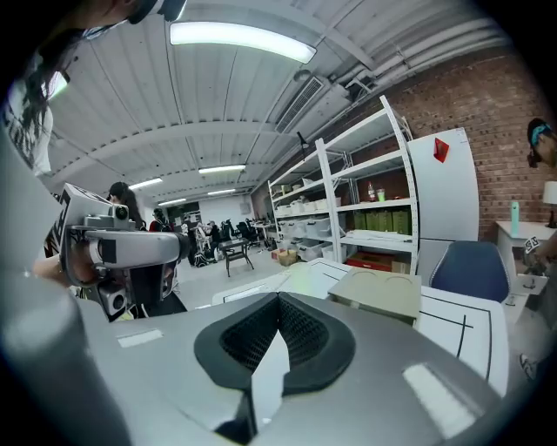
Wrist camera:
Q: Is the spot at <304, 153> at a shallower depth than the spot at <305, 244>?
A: yes
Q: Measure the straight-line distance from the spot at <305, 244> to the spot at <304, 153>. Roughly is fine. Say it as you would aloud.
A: one hundred fifty-nine centimetres
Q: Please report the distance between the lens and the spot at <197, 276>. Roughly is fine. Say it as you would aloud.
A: two hundred seventy-one centimetres
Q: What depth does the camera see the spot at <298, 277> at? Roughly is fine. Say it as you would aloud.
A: forty-four centimetres
